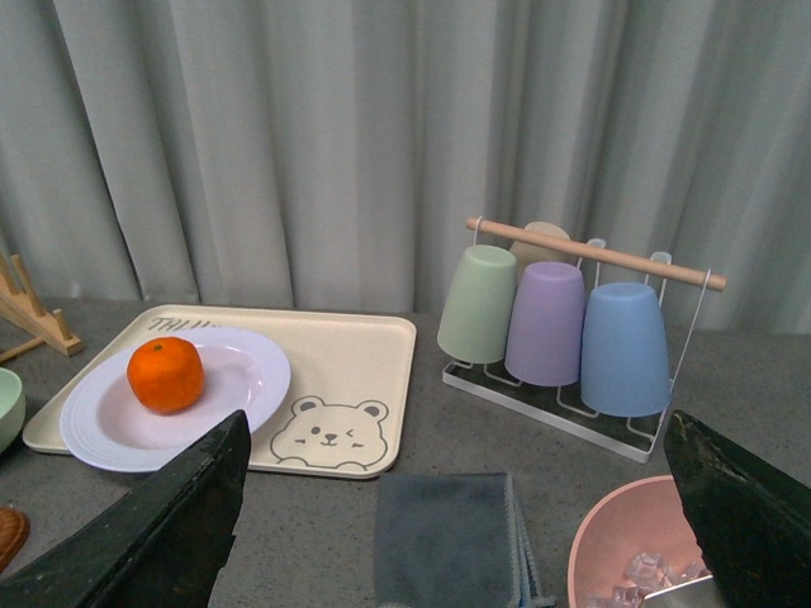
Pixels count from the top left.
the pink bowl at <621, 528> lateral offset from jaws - 14.1 centimetres right.
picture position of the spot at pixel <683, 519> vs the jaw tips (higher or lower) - Lower.
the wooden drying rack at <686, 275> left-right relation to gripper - Right.
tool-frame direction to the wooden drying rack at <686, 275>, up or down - Down.
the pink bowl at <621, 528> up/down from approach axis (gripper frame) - 23.5 centimetres down.
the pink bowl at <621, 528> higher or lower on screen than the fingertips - Lower.
